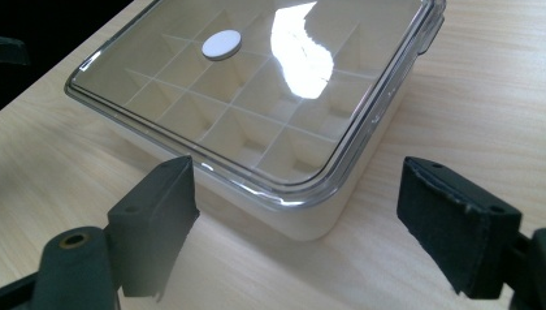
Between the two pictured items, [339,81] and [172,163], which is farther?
[339,81]

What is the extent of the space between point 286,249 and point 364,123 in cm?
11.0

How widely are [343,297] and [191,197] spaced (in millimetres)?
138

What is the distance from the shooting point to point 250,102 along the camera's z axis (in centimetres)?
25.4

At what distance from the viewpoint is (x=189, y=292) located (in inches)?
8.25

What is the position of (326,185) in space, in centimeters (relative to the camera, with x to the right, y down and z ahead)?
(2.6, 1.5, 13.8)

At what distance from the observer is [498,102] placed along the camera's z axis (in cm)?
22.6

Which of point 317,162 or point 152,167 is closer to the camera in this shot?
point 317,162

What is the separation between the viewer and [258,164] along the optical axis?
19.5 cm

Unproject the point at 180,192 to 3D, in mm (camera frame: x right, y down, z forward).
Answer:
(-27, 11, 82)

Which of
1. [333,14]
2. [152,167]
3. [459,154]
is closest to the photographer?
[459,154]

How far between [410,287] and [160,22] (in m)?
0.356

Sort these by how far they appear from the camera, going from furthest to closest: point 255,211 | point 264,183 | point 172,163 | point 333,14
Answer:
point 333,14, point 255,211, point 264,183, point 172,163

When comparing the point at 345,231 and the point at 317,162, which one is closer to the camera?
the point at 345,231

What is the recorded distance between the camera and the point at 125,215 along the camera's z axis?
0.209 feet

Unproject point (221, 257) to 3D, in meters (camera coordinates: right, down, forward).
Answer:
(-0.040, 0.079, 0.218)

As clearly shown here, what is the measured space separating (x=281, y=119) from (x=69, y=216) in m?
0.239

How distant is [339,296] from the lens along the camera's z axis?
0.595ft

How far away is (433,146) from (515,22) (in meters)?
0.162

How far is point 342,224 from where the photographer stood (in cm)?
20.6

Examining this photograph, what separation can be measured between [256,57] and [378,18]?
112 mm

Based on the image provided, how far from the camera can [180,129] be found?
26.9 cm

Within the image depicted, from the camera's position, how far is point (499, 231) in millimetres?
63
